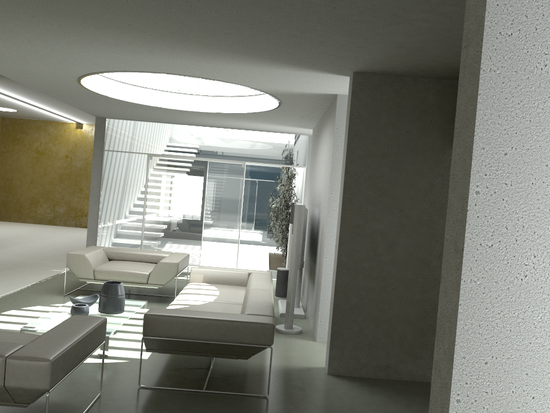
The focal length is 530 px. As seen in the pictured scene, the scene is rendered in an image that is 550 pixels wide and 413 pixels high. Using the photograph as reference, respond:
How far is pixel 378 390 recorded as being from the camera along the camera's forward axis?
445 cm

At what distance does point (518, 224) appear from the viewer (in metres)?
1.77

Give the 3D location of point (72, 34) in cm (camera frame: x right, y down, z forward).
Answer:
(-161, -137, 421)

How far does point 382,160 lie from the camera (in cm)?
471

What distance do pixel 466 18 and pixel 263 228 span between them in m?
14.0

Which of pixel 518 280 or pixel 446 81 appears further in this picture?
pixel 446 81

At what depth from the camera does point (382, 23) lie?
132 inches

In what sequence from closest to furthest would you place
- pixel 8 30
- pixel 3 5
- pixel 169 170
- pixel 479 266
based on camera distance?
1. pixel 479 266
2. pixel 3 5
3. pixel 8 30
4. pixel 169 170

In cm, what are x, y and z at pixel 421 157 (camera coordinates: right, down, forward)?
(130, -43, 471)

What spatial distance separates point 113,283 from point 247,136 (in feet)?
15.6

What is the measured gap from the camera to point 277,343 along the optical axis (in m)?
5.59

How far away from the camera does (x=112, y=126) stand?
31.7ft

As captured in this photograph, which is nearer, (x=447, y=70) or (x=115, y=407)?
(x=115, y=407)

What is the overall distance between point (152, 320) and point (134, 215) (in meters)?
5.92

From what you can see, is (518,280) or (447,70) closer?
(518,280)

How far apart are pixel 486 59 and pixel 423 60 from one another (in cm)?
251

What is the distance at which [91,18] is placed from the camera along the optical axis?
377 cm

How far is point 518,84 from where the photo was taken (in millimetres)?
1757

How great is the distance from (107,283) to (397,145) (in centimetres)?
320

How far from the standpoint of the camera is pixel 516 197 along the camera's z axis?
1.77 meters

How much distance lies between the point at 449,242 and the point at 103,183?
864 centimetres

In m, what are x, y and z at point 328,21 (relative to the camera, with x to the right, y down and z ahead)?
(0.34, -1.19, 3.42)

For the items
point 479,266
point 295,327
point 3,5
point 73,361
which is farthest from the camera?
point 295,327
